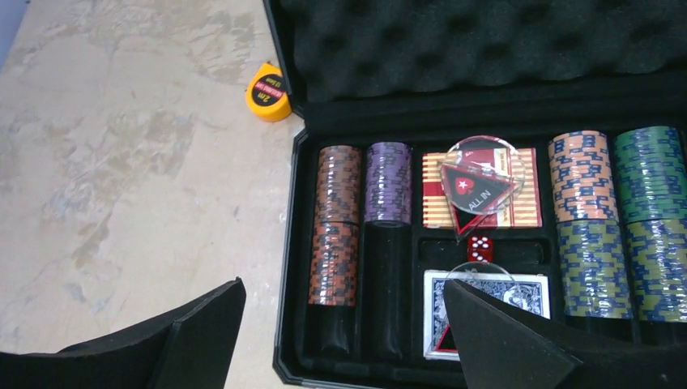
distance the point at (514, 353) and the point at (78, 354)
Measure in cm. Answer in JSON.
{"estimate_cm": 9.3}
quick q: the point at (627, 151) under 40 centimeters from the cam? Answer in JSON.
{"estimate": true}
the point at (237, 136) or the point at (78, 354) nearer to camera
Answer in JSON.
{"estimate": "point at (78, 354)"}
Can you tell me which is farther away, the point at (514, 353) or the point at (204, 70)? Answer in JSON.
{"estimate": "point at (204, 70)"}
The point at (562, 87) vs the point at (38, 117): is the first one nearer the camera? Answer in JSON.
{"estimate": true}
